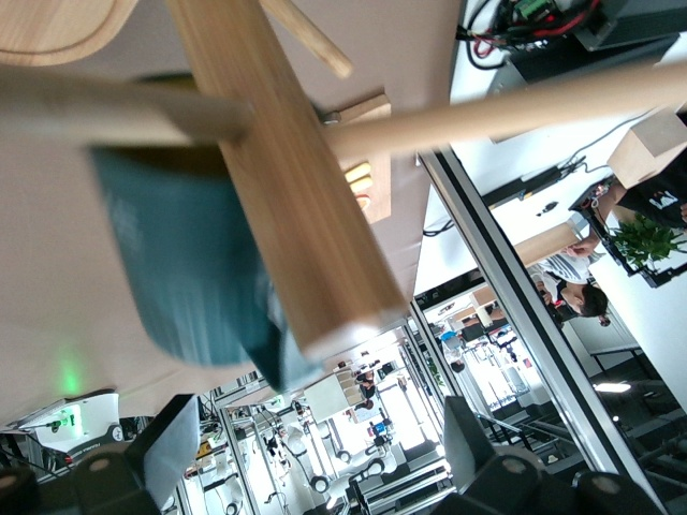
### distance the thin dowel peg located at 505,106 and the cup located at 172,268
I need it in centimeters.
Best guess: 9.5 centimeters.

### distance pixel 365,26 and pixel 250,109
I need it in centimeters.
Best guess: 35.4 centimeters.

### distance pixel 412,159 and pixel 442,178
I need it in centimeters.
Best guess: 7.9 centimeters.

